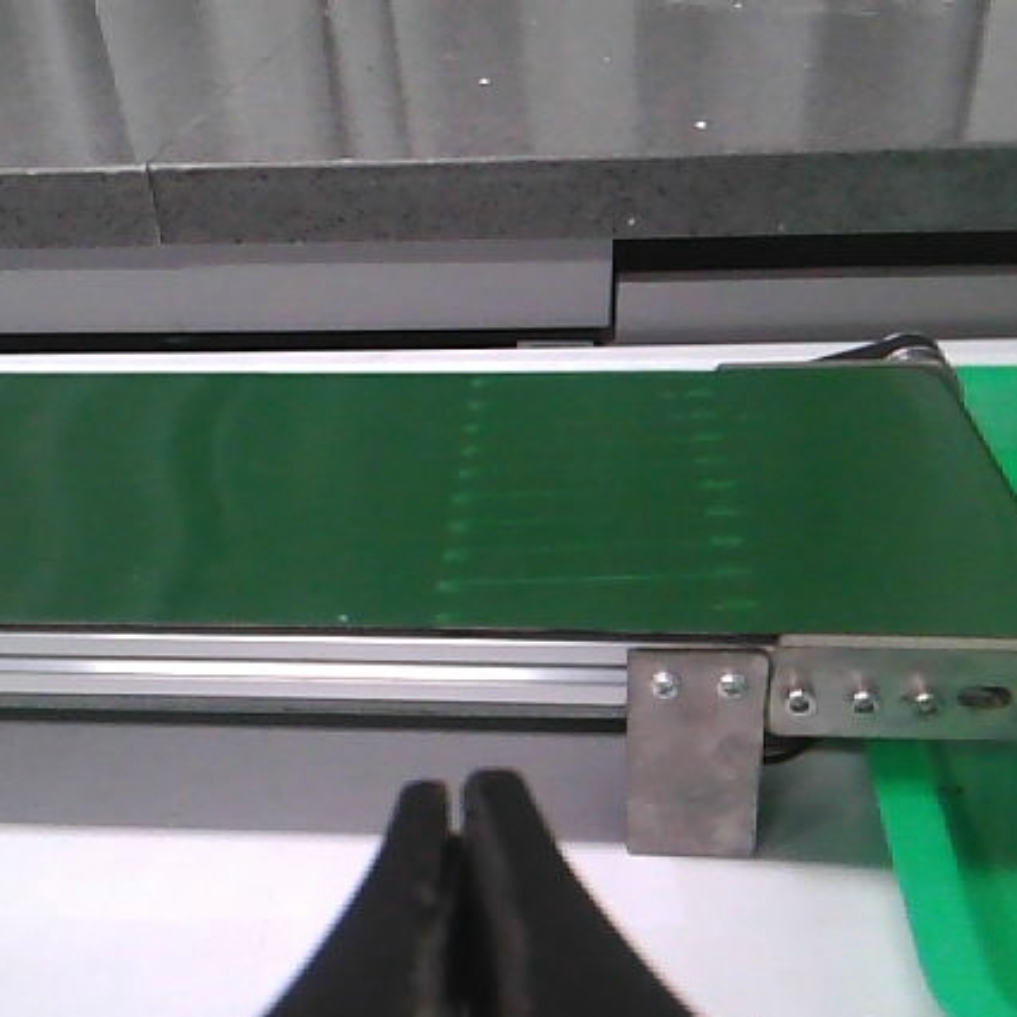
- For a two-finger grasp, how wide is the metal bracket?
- 1.3 inches.
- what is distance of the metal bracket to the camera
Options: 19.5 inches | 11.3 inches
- 11.3 inches
